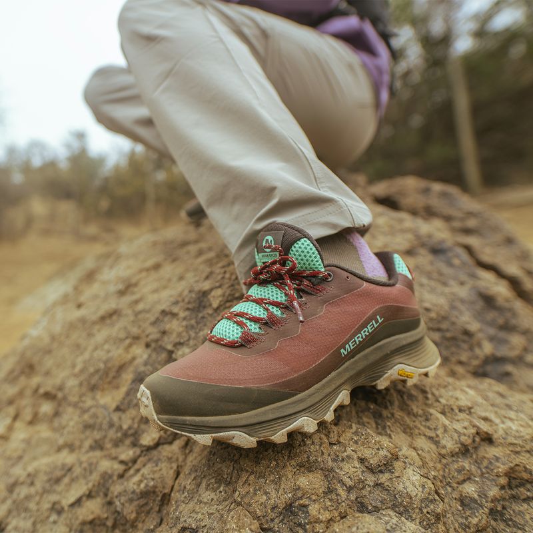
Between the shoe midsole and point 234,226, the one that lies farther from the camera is point 234,226.
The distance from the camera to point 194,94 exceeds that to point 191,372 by 0.105 m.
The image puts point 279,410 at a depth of 0.435 m.
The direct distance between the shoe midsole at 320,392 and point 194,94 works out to 0.331 m.
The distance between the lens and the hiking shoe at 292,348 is 0.457 m.
